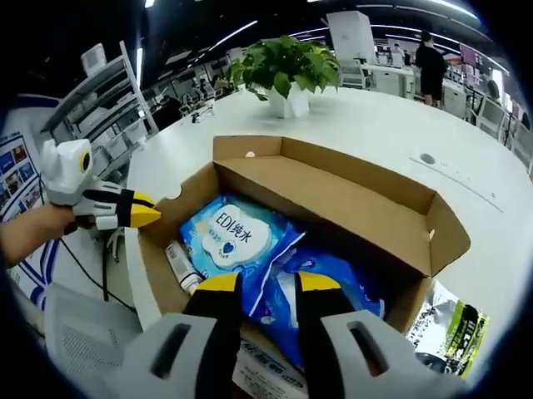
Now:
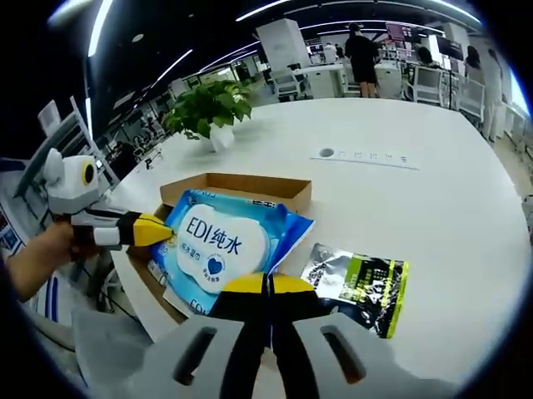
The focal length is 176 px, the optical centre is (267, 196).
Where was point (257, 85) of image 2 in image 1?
hidden
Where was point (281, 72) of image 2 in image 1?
[348, 63]
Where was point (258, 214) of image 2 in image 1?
moved
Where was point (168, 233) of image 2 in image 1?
moved
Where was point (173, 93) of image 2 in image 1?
[230, 60]
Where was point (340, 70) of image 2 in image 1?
[407, 76]
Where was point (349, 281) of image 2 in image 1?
[449, 333]
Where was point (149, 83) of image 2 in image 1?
[207, 45]
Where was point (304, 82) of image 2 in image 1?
[369, 79]
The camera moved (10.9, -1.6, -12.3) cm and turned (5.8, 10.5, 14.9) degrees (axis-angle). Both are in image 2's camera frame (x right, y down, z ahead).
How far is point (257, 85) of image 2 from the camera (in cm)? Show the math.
Same point in image 1: hidden, so can't triangulate
Depth ≈ 463.3 cm
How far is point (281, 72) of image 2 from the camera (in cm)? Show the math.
Same point in image 1: (348, 63)
Lens distortion: too large to triangulate
Depth ≈ 264.1 cm
